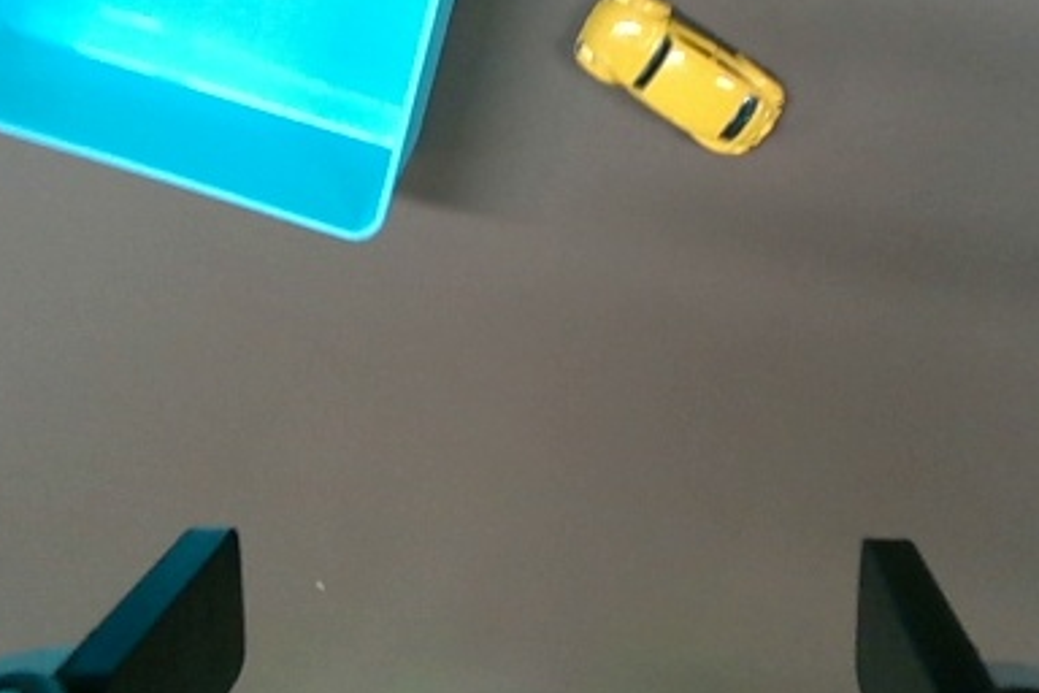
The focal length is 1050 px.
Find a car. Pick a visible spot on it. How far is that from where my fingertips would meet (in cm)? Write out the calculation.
Where the fingertips would meet: pixel (551, 597), depth ≈ 16.4 cm
Car: pixel (683, 69), depth ≈ 49.9 cm
Ahead = object depth − fingertip depth = 49.9 − 16.4 = 33.5 cm
Right of the fingertips ≈ 4.2 cm
Down from the fingertips ≈ -12.5 cm
Straight-line distance = √(ahead² + right² + down²) = √(33.5² + 4.2² + (-12.5)²) = 36.0 cm
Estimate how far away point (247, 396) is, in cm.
59.2
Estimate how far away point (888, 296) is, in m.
0.559
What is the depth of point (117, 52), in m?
0.530
